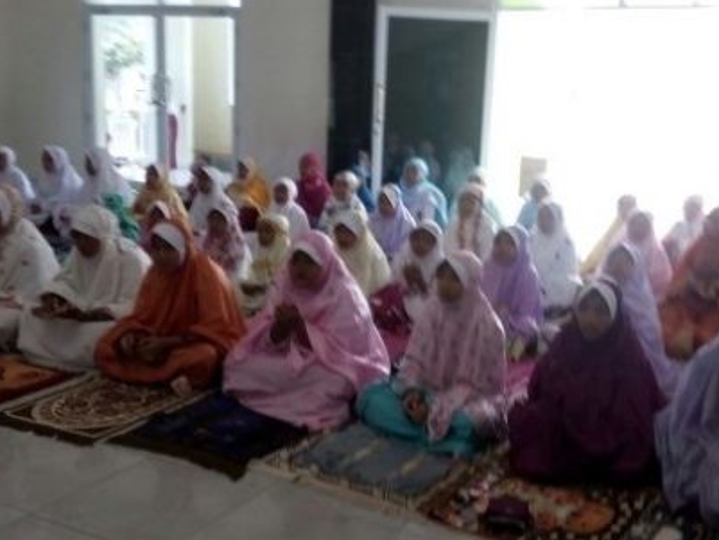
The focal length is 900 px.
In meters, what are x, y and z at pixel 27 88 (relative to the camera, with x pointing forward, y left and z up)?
(10.02, 3.63, 1.99)

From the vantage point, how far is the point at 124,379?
13.3 ft

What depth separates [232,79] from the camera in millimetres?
8847

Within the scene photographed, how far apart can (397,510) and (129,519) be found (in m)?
0.84

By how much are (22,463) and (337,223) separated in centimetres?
262

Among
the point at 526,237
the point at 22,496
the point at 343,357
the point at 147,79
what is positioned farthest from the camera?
the point at 147,79

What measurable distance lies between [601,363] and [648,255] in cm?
240

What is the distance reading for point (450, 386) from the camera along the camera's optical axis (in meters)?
3.55

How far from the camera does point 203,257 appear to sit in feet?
13.8

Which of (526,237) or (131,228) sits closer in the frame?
(526,237)

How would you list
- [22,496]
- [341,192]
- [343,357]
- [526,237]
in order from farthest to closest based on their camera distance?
[341,192] → [526,237] → [343,357] → [22,496]

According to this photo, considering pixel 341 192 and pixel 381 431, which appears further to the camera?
pixel 341 192

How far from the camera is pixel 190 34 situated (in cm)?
920

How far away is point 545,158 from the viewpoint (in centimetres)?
781

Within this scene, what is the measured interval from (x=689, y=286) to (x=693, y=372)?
6.01ft

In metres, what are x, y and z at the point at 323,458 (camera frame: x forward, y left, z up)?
(3.25, 0.13, -0.68)

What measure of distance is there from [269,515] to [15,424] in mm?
1246

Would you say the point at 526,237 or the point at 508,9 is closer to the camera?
the point at 526,237

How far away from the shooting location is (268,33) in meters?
8.38

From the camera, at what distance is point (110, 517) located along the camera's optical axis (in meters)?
2.85

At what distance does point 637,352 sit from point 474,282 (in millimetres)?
697

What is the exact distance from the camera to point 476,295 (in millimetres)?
3551

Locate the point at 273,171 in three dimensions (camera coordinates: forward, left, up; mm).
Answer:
(8593, 816, 939)
